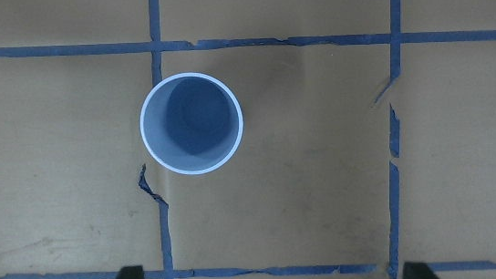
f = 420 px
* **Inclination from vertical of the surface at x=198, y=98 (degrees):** 89°
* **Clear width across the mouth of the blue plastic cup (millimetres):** 70mm
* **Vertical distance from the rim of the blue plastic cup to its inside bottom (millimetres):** 100mm
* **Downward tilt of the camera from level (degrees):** 80°
